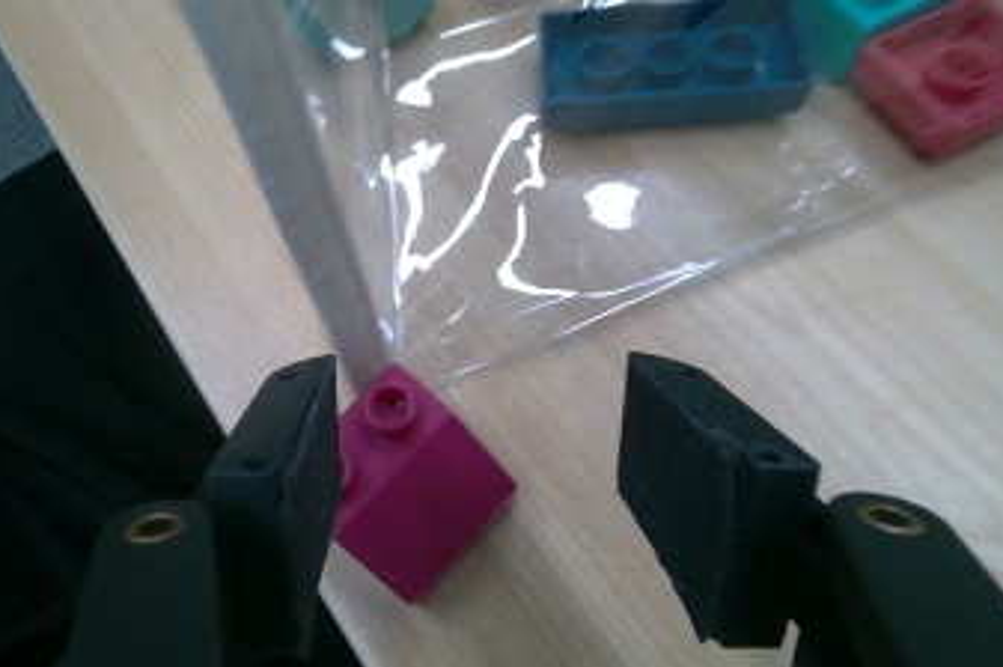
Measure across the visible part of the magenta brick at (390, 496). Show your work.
True span ≈ 3.1 cm
Endpoints: (344, 547), (459, 422)
Apparent span = √((459 - 344)² + (547 - 422)²) = 170 px
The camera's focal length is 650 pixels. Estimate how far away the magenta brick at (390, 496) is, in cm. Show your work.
Distance = focal length × true span / apparent span = 650 × 3.1 / 170 = 11.9 cm
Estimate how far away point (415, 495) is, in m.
0.12
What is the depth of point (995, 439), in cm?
13.1
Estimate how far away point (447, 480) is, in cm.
12.2
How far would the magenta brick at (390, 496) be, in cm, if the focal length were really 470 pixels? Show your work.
Distance = focal length × true span / apparent span = 470 × 3.1 / 170 = 8.6 cm
